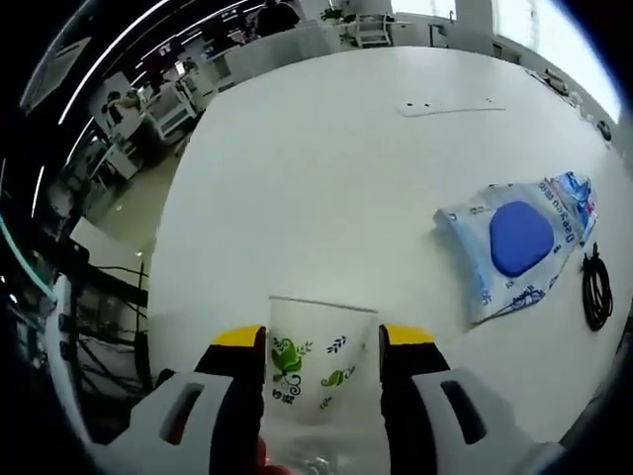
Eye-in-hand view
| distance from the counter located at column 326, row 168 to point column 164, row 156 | 326.2 centimeters |
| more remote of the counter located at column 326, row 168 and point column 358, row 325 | the counter located at column 326, row 168 |
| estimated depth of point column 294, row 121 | 32.8 centimeters |
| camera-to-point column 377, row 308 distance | 15.9 centimeters |
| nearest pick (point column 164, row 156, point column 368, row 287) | point column 368, row 287 |
